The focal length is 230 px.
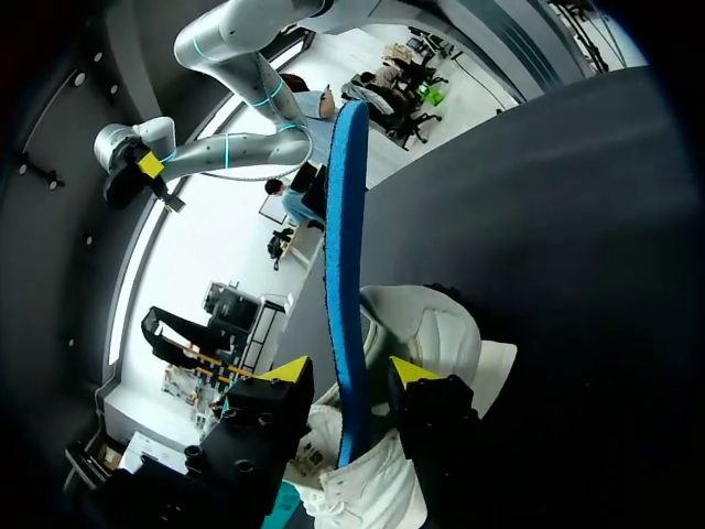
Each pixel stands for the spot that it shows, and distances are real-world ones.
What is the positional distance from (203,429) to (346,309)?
3.770 metres

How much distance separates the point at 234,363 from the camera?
7.477 ft

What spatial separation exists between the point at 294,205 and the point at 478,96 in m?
2.248

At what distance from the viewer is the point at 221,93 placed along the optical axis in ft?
7.263

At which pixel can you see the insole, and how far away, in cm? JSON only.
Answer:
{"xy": [351, 276], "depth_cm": 8.9}

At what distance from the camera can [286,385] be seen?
0.083 m

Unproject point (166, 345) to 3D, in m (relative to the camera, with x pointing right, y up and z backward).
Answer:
(-1.724, -0.706, -1.600)

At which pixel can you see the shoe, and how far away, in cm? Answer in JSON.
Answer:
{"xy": [435, 330], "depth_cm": 12.5}

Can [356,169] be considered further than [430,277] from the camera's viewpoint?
No

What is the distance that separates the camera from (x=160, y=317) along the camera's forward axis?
5.479 feet

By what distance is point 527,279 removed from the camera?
15.1 centimetres

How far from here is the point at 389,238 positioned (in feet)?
1.339

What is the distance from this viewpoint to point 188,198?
98.40 inches

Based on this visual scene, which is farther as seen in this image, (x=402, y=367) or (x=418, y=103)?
(x=418, y=103)

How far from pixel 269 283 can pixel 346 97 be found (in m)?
2.444

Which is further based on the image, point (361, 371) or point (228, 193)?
point (228, 193)

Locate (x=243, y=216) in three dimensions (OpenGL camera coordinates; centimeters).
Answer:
(-139.8, 70.6, -278.1)

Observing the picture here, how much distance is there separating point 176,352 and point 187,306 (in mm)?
984

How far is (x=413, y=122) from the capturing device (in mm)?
2410
